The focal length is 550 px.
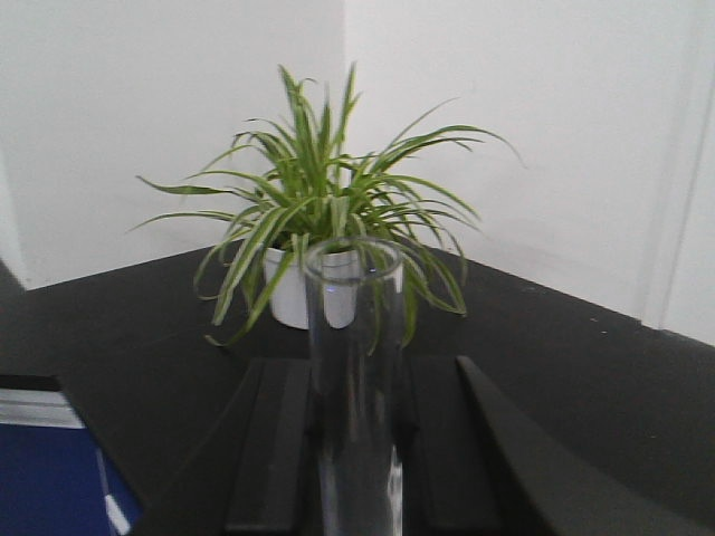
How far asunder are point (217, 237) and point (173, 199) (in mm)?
125

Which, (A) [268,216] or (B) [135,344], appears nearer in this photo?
(A) [268,216]

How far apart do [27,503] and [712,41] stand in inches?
44.60

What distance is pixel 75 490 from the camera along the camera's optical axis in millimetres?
784

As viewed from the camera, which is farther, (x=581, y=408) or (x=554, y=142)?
(x=554, y=142)

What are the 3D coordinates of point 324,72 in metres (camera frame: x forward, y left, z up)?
(1.180, 0.071, 0.383)

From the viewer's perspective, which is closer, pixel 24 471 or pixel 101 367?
pixel 101 367

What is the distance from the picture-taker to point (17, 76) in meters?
0.813

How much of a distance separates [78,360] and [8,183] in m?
0.321

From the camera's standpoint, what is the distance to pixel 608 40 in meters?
0.816

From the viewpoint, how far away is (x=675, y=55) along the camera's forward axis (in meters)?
0.758

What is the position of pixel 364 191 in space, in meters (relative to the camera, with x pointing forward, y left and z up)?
(0.737, -0.009, 0.080)

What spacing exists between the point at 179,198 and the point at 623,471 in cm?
83.2

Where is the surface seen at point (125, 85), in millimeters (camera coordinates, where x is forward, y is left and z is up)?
(918, 383, 274)

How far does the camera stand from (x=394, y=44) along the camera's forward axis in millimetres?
1103

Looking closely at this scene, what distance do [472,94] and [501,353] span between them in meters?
0.486

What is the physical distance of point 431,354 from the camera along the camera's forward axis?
0.760 m

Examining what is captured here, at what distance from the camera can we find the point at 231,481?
3.13 inches

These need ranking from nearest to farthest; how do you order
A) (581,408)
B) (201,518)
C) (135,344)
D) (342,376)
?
(201,518) → (342,376) → (581,408) → (135,344)

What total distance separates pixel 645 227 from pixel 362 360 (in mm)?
862

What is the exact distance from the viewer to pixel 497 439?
83 millimetres

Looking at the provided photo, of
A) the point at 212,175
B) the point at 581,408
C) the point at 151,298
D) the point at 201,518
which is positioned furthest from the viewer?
the point at 212,175

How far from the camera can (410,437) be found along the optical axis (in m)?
0.096
